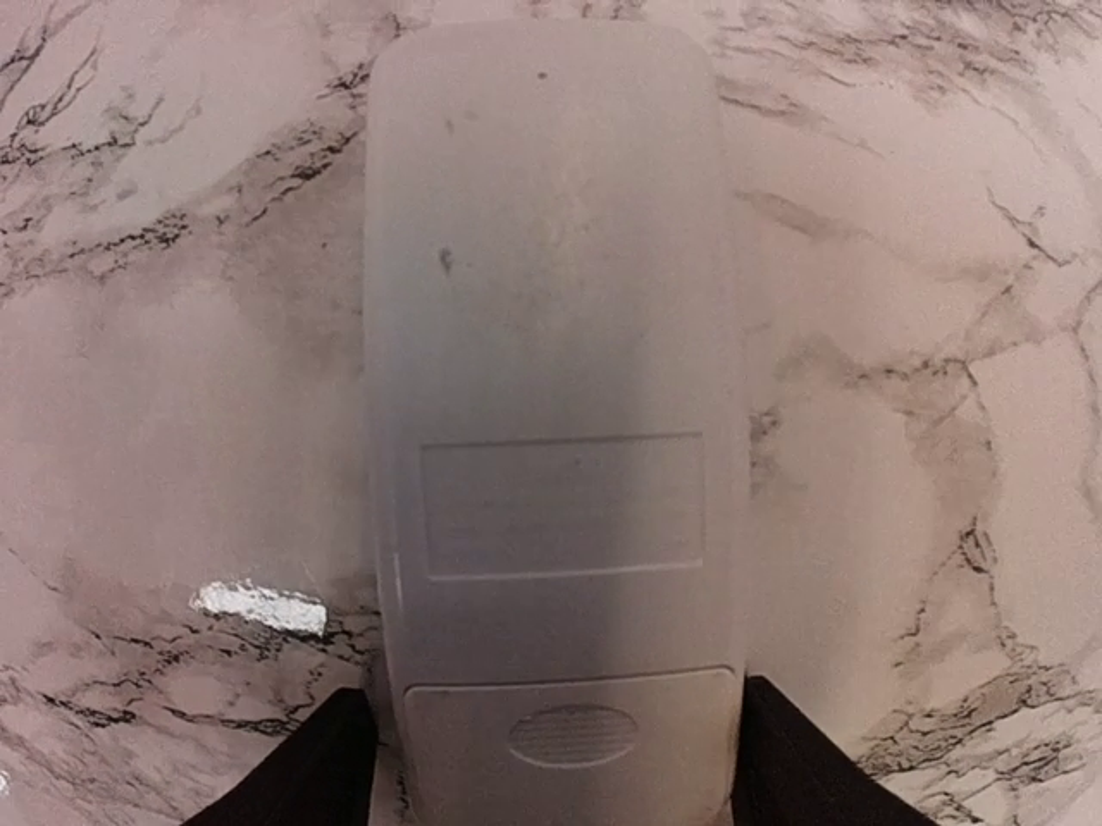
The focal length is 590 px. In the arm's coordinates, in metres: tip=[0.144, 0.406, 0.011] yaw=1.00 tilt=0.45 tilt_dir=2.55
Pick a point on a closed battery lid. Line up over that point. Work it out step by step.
Closed battery lid: pixel (569, 732)
Spot straight below the gripper: (550, 705)
Gap right in the picture ≈ 0.003 m
Gap up in the picture ≈ 0.005 m (measured parallel to the ground, though from here the point appears below the landing spot)
Picture right, in the arm's axes = (cos(yaw), sin(yaw)) = (cos(1.00), sin(1.00)) = (0.540, 0.841)
Picture up, in the arm's axes = (-sin(yaw), cos(yaw)) = (-0.841, 0.540)
Move = gap right × picture right + gap up × picture up = 0.003 × (0.540, 0.841) + 0.005 × (-0.841, 0.540) = (-0.003, 0.005) m
New position = tip + move = (0.144, 0.406) + (-0.003, 0.005) = (0.141, 0.411) m
Distance to move = √((-0.003)² + 0.005²) = 0.006 m
Lined up before the move (within 0.02 m)? 0.006 < 0.02, so yes
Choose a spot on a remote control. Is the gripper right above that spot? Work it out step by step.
Remote control: pixel (551, 310)
Spot straight below the gripper: (550, 705)
Gap right in the picture ≈ 0.000 m
Gap up in the picture ≈ 0.064 m
Picture right, in the arm's axes = (cos(yaw), sin(yaw)) = (cos(1.00), sin(1.00)) = (0.540, 0.841)
Picture up, in the arm's axes = (-sin(yaw), cos(yaw)) = (-0.841, 0.540)
Move = gap right × picture right + gap up × picture up = 0.000 × (0.540, 0.841) + 0.064 × (-0.841, 0.540) = (-0.054, 0.035) m
New position = tip + move = (0.144, 0.406) + (-0.054, 0.035) = (0.090, 0.441) m
Distance to move = √((-0.054)² + 0.035²) = 0.064 m
Lined up (within 0.02 m)? 0.064 ≥ 0.02, so no
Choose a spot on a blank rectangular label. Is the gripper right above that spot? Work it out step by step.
Blank rectangular label: pixel (563, 505)
Spot straight below the gripper: (550, 705)
Gap right in the picture ≈ 0.001 m
Gap up in the picture ≈ 0.039 m
Picture right, in the arm's axes = (cos(yaw), sin(yaw)) = (cos(1.00), sin(1.00)) = (0.540, 0.841)
Picture up, in the arm's axes = (-sin(yaw), cos(yaw)) = (-0.841, 0.540)
Move = gap right × picture right + gap up × picture up = 0.001 × (0.540, 0.841) + 0.039 × (-0.841, 0.540) = (-0.032, 0.022) m
New position = tip + move = (0.144, 0.406) + (-0.032, 0.022) = (0.112, 0.428) m
Distance to move = √((-0.032)² + 0.022²) = 0.039 m
Lined up (within 0.02 m)? 0.039 ≥ 0.02, so no
